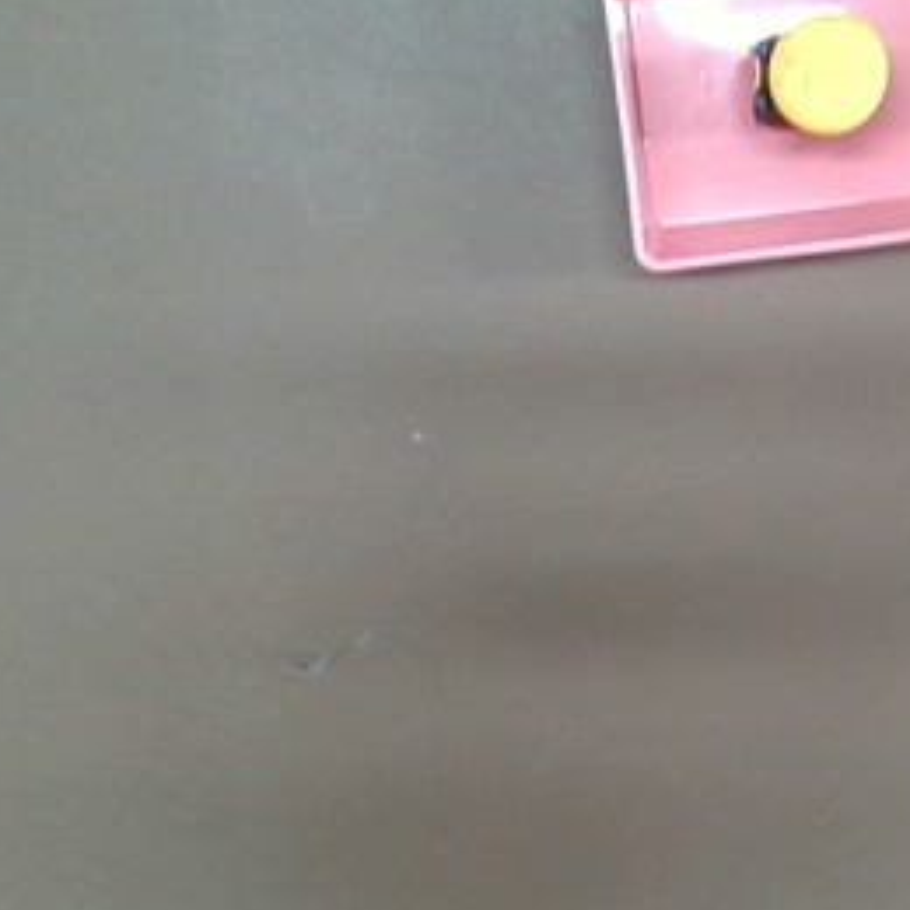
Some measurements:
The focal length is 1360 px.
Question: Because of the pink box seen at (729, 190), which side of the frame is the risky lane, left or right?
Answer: Right.

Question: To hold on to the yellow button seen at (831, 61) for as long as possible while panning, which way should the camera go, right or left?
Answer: Right.

